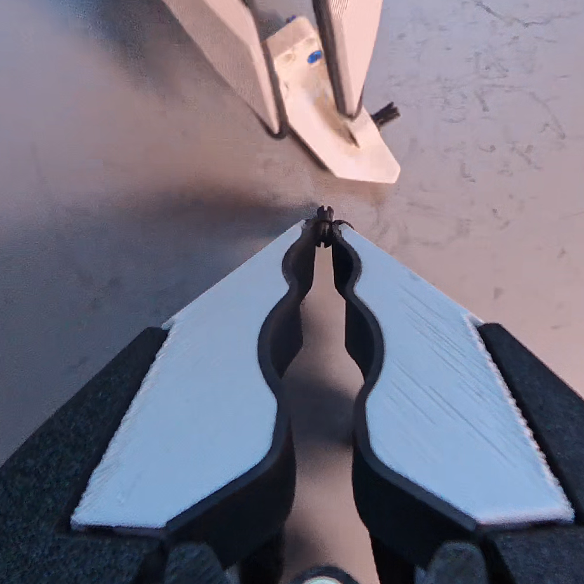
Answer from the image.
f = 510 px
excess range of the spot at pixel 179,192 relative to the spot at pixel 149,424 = 7.4 cm
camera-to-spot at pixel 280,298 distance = 10.3 cm
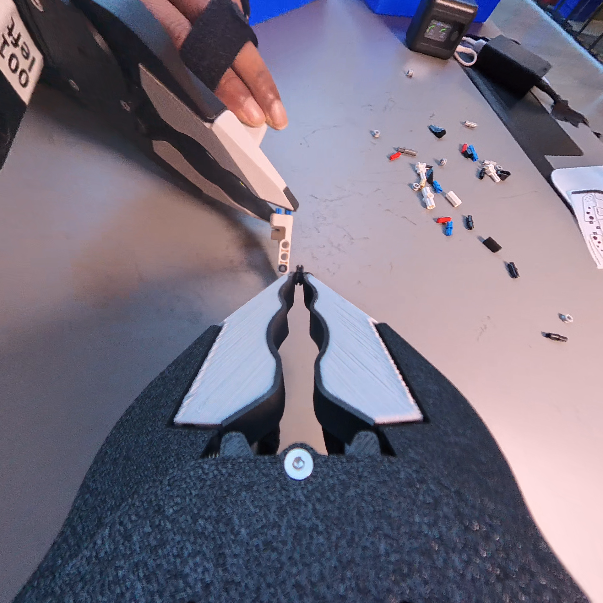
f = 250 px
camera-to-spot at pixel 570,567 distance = 15.4 cm
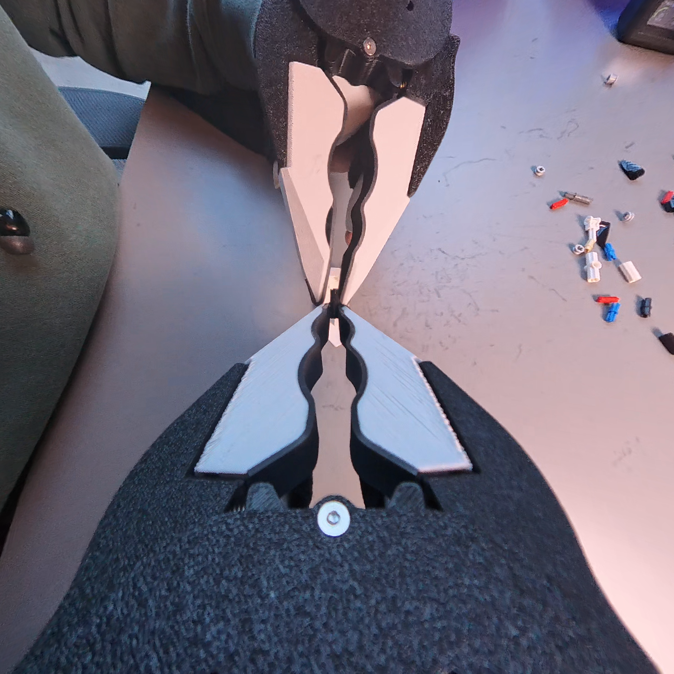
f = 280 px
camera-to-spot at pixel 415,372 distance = 9.2 cm
